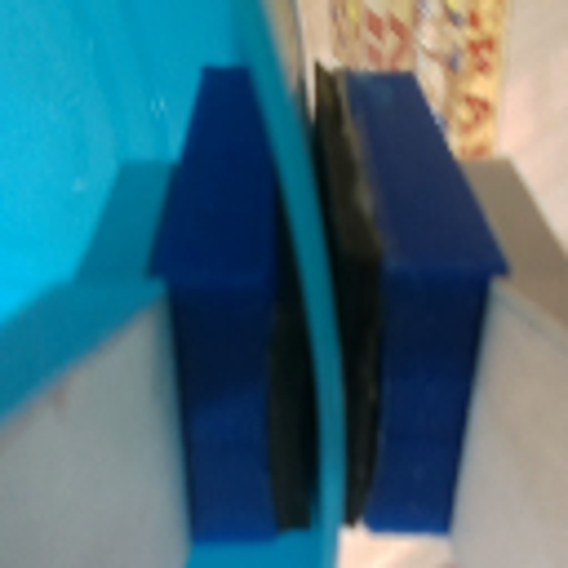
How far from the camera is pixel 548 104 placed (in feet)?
1.193

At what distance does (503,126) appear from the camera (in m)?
0.363

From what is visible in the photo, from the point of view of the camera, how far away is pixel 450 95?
0.225 m

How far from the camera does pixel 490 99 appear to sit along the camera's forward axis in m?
0.224

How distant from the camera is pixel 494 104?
0.741 feet

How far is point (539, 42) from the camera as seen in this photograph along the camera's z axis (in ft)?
1.140

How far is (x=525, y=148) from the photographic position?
1.220 ft

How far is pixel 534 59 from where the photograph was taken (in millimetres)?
351
